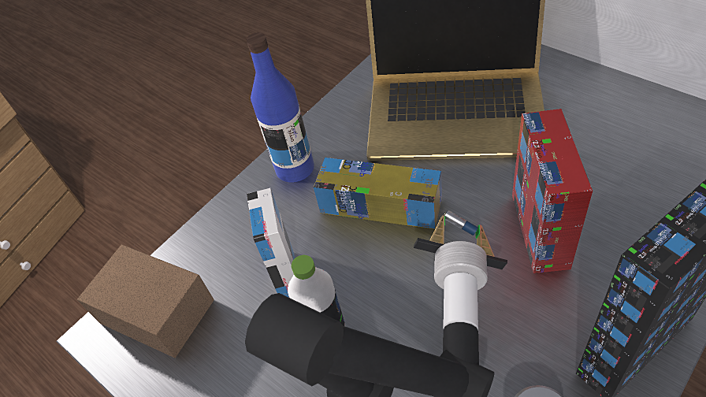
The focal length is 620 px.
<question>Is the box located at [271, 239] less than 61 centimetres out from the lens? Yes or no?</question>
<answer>no</answer>
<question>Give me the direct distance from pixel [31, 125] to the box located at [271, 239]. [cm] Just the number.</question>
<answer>202.0</answer>
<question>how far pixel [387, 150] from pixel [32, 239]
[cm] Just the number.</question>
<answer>137.7</answer>
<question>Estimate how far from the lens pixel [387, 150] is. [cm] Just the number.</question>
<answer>116.6</answer>
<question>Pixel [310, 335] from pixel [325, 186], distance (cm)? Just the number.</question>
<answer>57.0</answer>
